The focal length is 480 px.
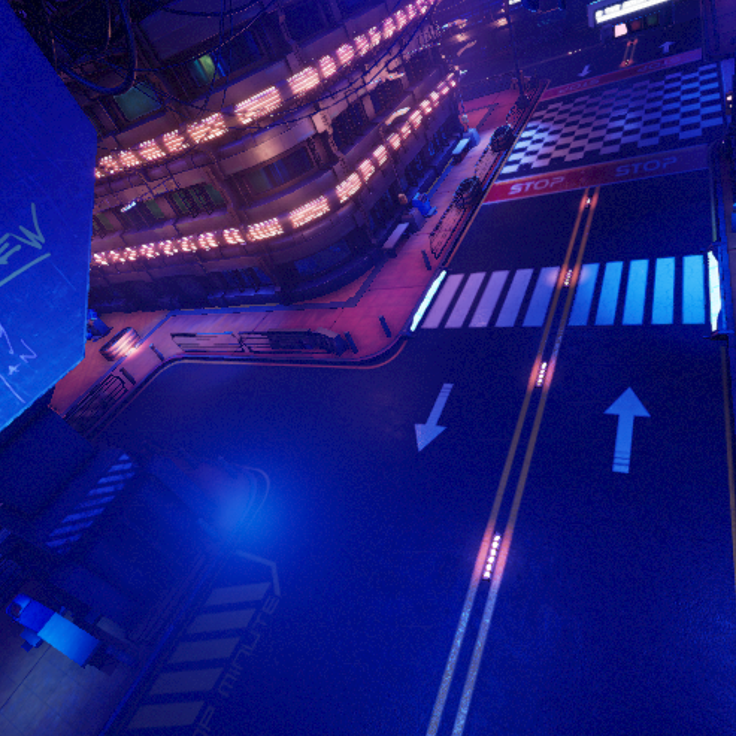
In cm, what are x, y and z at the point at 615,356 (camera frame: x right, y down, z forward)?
(773, -40, 1468)

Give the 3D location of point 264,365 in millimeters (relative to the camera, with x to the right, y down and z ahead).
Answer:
(-4725, -186, 22198)

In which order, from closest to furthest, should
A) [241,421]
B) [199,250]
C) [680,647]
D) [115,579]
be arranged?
[680,647] < [115,579] < [241,421] < [199,250]

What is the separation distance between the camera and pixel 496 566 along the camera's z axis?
1145 cm

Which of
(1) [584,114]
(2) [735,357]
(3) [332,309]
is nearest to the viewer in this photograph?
(2) [735,357]

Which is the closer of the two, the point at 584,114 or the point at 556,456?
the point at 556,456

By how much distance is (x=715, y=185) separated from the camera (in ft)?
62.9

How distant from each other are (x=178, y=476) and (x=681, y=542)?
13414 mm

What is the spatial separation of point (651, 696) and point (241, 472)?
12.9m

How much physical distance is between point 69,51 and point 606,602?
2791 cm

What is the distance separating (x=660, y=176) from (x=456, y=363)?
14.0 m

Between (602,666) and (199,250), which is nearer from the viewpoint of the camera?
(602,666)

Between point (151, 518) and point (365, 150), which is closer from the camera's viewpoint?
point (151, 518)

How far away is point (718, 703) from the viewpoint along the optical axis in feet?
27.2

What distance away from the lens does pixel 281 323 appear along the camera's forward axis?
24197 millimetres

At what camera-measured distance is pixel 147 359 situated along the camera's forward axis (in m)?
27.1

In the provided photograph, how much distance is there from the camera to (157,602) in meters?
14.3

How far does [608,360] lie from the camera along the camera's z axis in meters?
14.7

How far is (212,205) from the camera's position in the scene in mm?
23696

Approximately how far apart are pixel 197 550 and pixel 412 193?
2271 cm

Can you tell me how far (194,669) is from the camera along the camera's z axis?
12.5 meters

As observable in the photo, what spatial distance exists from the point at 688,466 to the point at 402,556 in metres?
7.35

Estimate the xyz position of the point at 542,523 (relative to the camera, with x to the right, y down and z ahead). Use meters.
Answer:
(4.30, 3.78, 11.77)
